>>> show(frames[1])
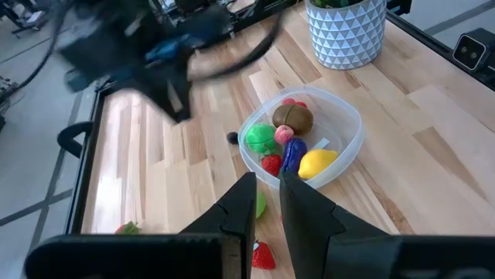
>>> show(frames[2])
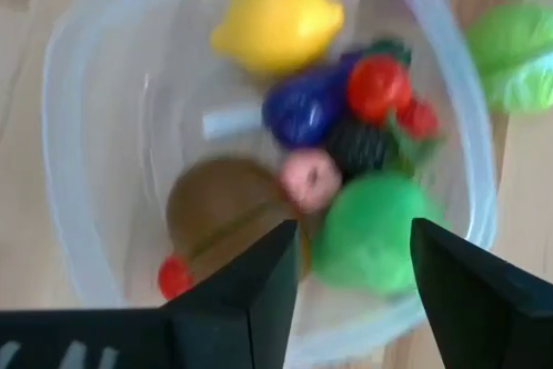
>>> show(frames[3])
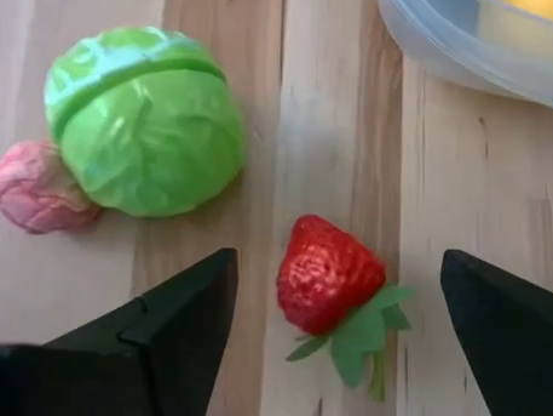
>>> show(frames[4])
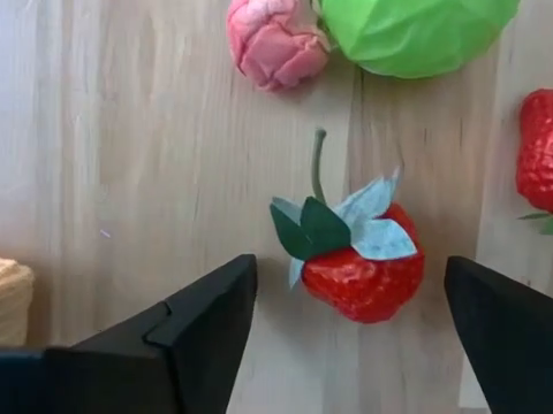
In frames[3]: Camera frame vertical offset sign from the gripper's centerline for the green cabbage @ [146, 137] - Up.
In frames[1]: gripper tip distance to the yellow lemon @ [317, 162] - 23 cm.
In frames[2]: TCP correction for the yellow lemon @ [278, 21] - 3 cm to the left and 6 cm up.
